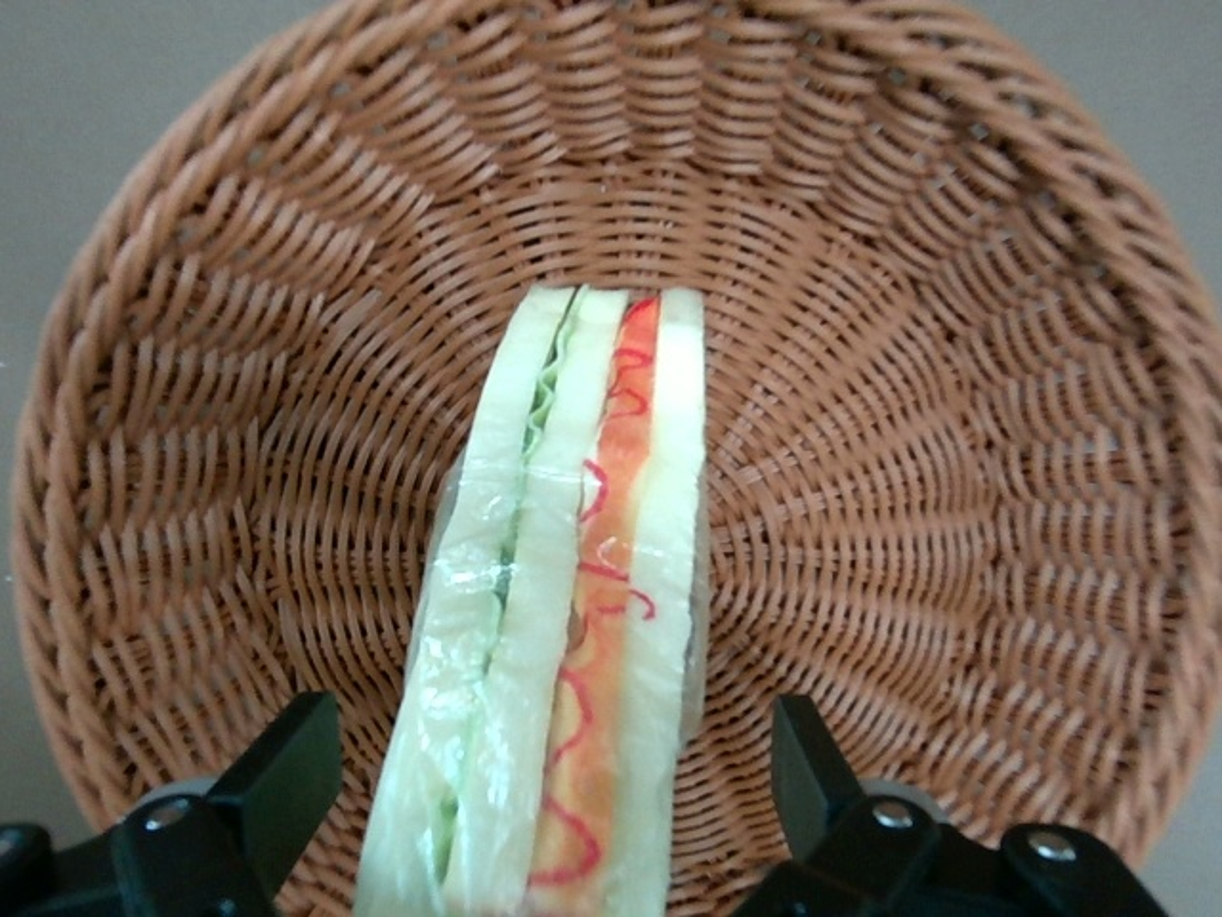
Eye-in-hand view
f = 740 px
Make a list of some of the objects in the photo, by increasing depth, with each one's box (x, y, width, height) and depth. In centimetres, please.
wrapped sandwich: [355, 288, 351, 629], 12.9 cm
brown wicker basket: [13, 0, 1209, 915], 21.5 cm

